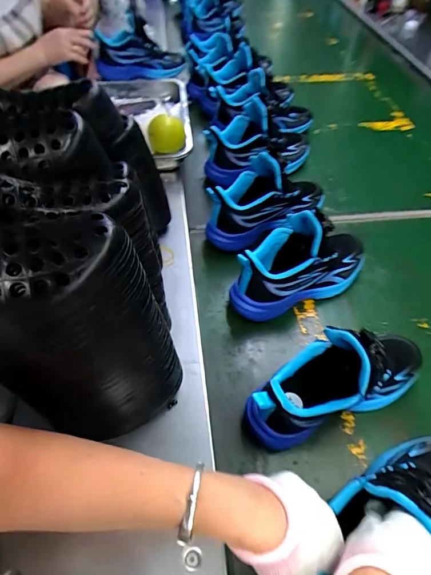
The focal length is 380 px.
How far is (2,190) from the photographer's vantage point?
326 mm

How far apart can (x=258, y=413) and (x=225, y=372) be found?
10.3 centimetres

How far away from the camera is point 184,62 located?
108.0 cm

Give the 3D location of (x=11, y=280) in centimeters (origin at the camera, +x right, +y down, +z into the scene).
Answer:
(-15.1, -0.5, 27.7)

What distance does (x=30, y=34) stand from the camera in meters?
0.989

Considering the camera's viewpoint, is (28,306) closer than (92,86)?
Yes

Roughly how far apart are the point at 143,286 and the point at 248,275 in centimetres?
22.1

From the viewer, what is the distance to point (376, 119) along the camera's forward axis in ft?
3.234

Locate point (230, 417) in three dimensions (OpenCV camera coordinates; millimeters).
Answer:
(20, 173, 500)

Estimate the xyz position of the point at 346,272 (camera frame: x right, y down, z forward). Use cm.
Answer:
(20.8, -2.4, 59.7)

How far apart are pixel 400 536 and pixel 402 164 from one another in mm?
789

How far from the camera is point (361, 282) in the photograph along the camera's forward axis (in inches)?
25.43

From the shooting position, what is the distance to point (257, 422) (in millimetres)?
436

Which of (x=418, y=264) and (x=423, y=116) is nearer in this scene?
(x=418, y=264)

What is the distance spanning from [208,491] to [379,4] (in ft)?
6.191

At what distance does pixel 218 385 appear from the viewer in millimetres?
515

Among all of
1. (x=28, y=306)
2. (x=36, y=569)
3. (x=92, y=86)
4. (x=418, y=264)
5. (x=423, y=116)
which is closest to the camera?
(x=28, y=306)

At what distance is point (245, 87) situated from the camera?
0.889m

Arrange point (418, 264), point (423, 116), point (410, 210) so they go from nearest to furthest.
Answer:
point (418, 264), point (410, 210), point (423, 116)

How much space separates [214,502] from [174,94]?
98.8cm

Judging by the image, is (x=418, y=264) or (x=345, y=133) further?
(x=345, y=133)

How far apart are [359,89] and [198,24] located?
694mm

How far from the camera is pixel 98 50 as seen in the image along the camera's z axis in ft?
3.569
